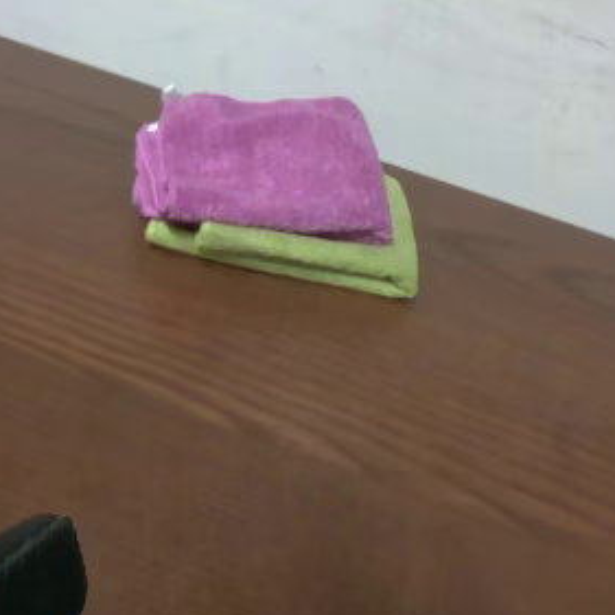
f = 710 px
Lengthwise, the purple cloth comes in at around 15 cm.
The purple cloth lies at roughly 44 cm from the camera.
